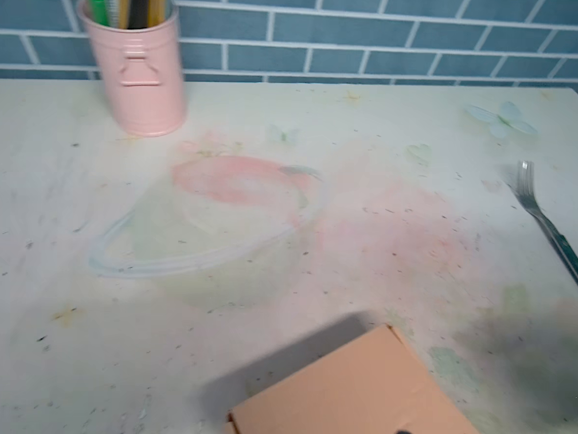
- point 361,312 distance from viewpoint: 323 mm.
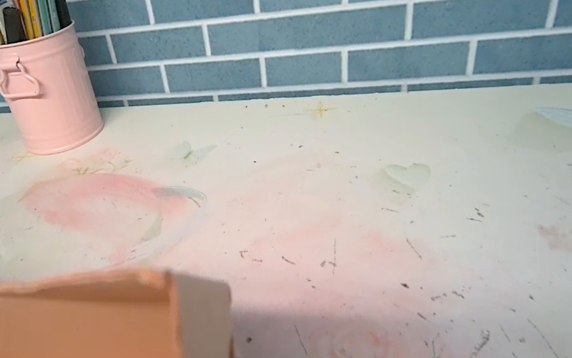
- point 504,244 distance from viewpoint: 289 mm.
